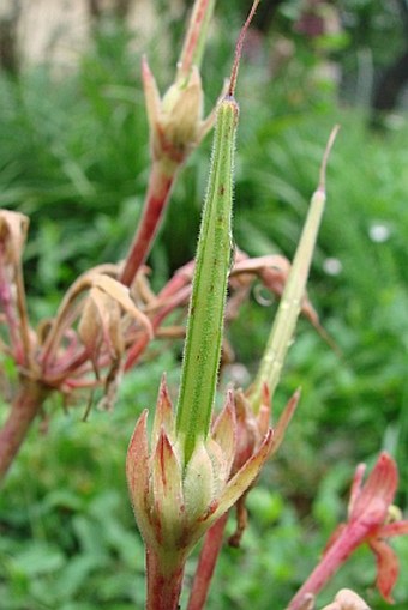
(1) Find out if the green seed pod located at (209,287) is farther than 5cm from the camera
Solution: Yep.
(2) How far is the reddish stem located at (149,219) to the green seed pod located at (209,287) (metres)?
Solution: 0.062m.
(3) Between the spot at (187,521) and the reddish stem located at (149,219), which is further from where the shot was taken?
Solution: The reddish stem located at (149,219).
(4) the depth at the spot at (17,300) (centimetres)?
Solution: 16.6cm.
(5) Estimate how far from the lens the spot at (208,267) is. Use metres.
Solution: 0.099m.
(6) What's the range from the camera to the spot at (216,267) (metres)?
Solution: 0.099m.
